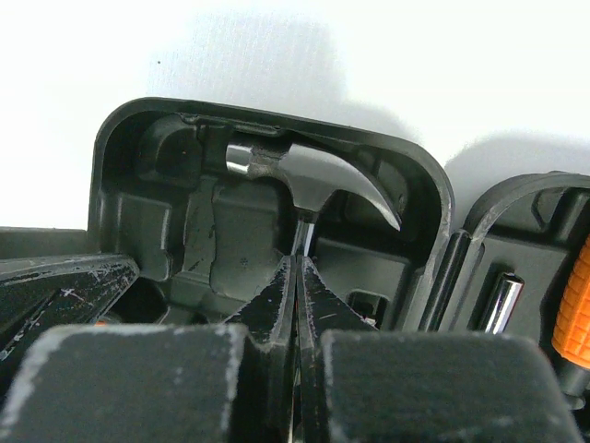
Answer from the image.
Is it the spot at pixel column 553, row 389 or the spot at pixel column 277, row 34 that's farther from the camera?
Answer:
the spot at pixel column 277, row 34
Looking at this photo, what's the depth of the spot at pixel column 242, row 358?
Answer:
approx. 37 mm
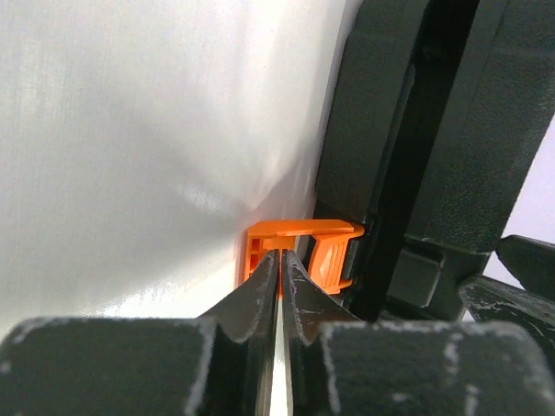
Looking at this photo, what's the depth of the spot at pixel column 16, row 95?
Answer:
approx. 65 mm
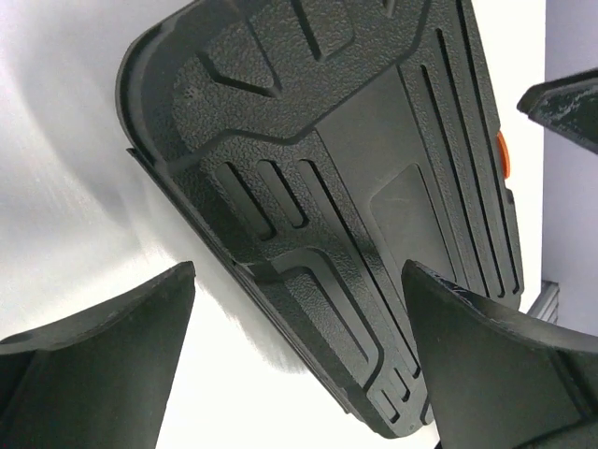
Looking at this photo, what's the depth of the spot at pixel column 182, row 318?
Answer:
approx. 134 mm
